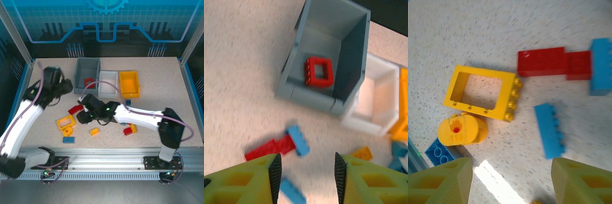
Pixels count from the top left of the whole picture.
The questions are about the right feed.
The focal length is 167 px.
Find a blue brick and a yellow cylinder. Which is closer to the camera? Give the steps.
Blue brick: at (551, 129), depth ≈ 19.1 cm
Yellow cylinder: at (461, 129), depth ≈ 22.2 cm
Comparison: 19.1 < 22.2
Closer: blue brick
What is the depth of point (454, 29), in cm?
30.7
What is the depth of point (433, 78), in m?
0.296
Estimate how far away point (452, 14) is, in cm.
31.6
